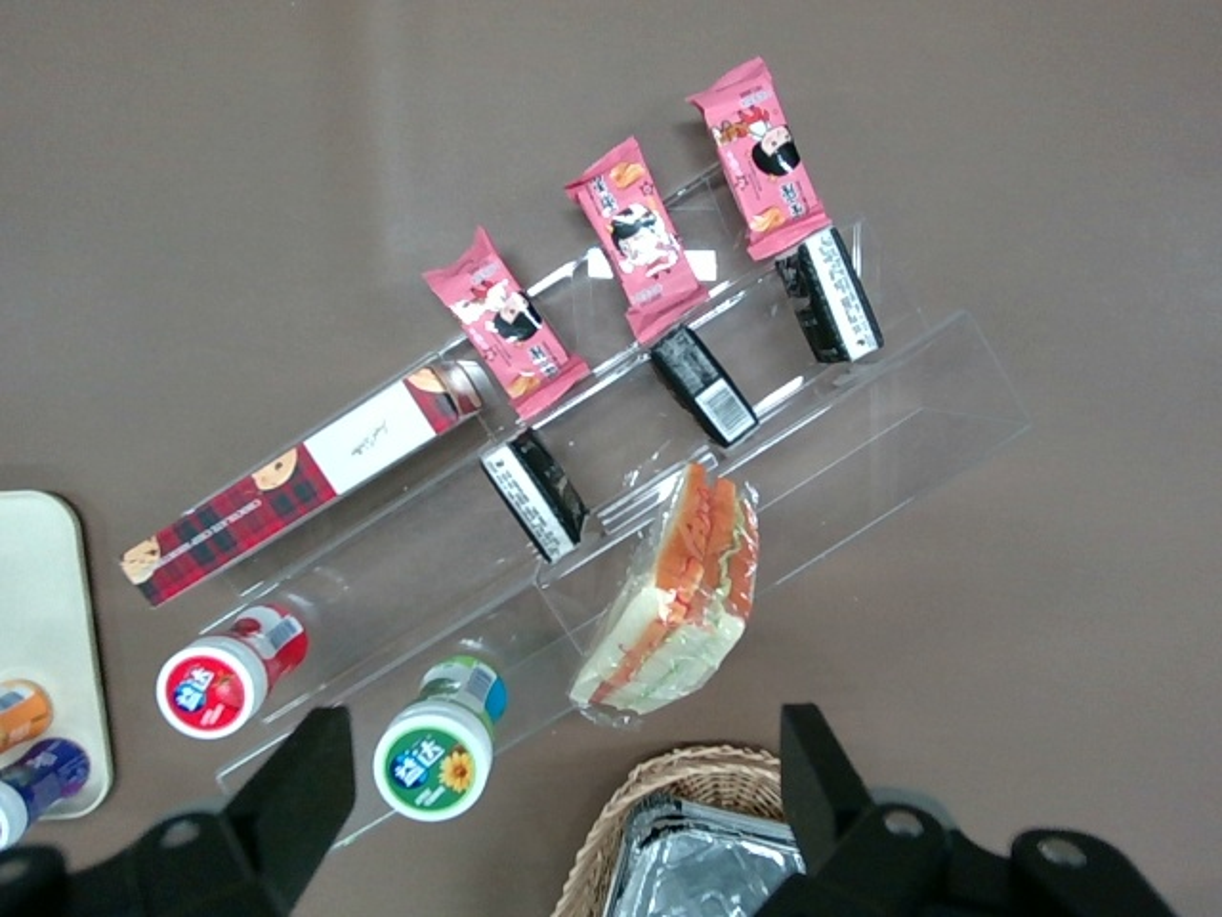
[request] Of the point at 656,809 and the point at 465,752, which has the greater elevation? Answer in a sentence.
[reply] The point at 465,752 is higher.
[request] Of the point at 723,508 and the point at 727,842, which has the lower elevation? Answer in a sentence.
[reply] It's the point at 727,842.
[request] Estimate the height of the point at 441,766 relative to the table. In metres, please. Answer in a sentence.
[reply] Its height is 0.23 m.
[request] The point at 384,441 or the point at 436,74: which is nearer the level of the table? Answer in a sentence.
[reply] It's the point at 436,74.
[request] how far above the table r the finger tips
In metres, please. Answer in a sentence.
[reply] The tips are 0.42 m up.
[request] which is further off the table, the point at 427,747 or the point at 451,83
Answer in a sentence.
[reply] It's the point at 427,747.
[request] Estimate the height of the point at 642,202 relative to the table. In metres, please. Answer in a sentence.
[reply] It's 0.07 m up.
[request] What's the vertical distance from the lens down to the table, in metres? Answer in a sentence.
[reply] It's 0.57 m up.
